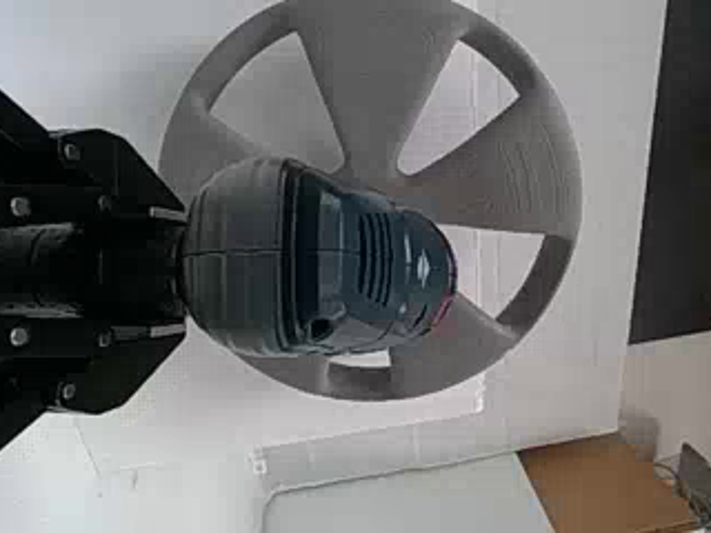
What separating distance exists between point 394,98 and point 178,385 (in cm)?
32.4

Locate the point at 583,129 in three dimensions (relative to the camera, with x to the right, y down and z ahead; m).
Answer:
(0.481, -0.288, 0.989)

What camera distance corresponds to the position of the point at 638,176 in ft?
3.39

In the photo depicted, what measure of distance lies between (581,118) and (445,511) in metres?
0.94

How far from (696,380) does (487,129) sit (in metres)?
1.45

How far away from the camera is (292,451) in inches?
46.62

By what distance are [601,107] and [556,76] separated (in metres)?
0.12

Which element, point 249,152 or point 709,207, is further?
point 709,207

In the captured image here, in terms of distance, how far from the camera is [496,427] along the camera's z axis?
122.1 centimetres

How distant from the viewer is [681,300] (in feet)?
4.00

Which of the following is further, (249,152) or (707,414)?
(707,414)

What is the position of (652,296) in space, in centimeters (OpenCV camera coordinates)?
(76.8, 7.8, 120.0)

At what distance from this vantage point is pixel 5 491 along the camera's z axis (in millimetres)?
367

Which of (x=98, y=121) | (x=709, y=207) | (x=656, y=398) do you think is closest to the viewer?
(x=98, y=121)

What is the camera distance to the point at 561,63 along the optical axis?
94.1 centimetres

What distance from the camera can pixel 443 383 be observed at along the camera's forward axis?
360 mm

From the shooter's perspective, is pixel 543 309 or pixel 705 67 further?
pixel 705 67

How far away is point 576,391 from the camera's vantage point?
121.3cm

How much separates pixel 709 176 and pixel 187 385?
1230mm

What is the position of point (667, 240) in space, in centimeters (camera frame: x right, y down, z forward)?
(77.0, -6.3, 114.3)

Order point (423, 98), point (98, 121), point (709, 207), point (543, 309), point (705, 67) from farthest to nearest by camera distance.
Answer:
point (709, 207) > point (705, 67) > point (98, 121) > point (543, 309) > point (423, 98)

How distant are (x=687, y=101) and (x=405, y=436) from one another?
101.5 centimetres

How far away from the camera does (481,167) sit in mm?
306
